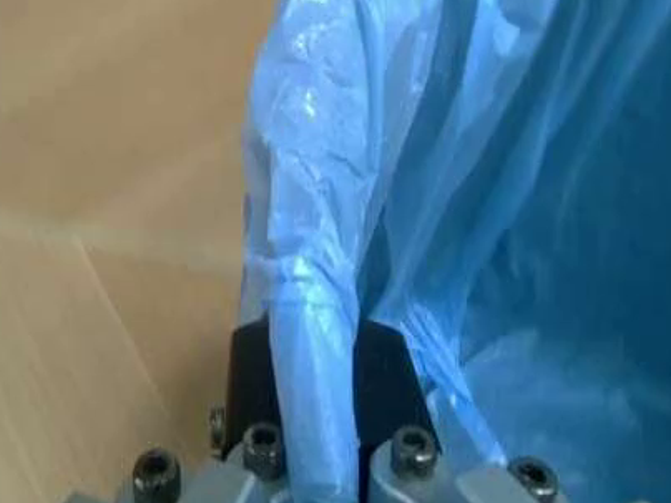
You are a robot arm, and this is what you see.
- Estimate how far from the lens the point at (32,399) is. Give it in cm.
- 34.1 cm
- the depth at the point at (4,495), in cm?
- 31.3 cm
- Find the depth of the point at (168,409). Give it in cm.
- 35.5 cm
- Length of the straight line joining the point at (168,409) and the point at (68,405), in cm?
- 7.0 cm
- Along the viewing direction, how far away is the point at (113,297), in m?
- 0.382 m
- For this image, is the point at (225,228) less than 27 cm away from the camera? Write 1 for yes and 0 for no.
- 0
